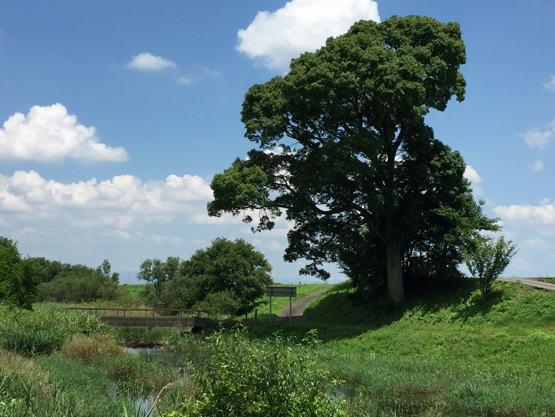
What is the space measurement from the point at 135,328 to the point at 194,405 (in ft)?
97.3

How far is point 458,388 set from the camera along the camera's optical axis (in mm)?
15469

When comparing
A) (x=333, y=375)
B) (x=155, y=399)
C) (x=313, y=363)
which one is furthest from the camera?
(x=333, y=375)

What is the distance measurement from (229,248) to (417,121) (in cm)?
2274

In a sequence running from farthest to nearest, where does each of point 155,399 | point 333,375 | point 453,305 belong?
point 453,305
point 333,375
point 155,399

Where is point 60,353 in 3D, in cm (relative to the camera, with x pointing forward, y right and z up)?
(1953, -908, -604)

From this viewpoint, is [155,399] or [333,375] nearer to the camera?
[155,399]

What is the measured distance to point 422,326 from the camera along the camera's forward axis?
92.3 feet

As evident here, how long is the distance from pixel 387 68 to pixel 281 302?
3041 cm

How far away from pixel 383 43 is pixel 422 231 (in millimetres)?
12773

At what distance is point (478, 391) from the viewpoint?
14.4 m

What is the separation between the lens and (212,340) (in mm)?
8859

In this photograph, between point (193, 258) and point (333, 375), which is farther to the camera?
point (193, 258)

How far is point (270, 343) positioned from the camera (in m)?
13.0

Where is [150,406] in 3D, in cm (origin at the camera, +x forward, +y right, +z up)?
(1284, -348, -543)

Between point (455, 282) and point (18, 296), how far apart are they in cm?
3062

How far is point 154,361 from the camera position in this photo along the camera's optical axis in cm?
2053

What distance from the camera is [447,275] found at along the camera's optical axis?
31.8 meters

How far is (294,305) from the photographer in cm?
4812

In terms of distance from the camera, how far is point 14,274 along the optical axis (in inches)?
1299

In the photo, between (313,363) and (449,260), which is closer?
(313,363)

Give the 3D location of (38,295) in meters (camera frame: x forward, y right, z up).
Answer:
(49.53, -25.28, -9.16)

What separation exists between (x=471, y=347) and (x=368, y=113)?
1590cm
